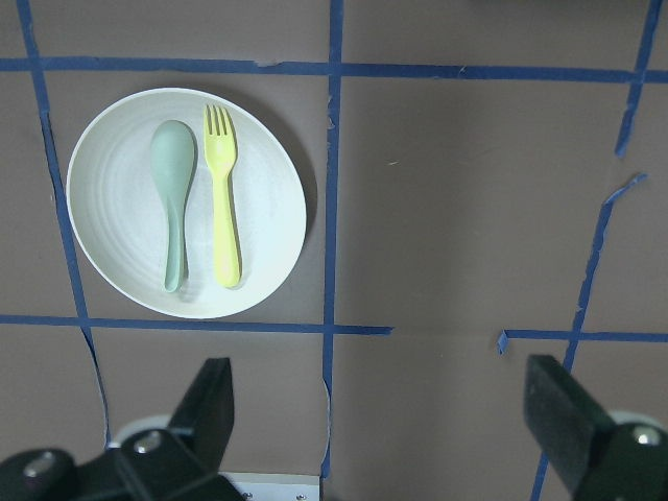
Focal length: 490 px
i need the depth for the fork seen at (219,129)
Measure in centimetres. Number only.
39.4
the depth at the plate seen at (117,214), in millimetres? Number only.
427
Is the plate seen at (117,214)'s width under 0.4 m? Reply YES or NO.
YES
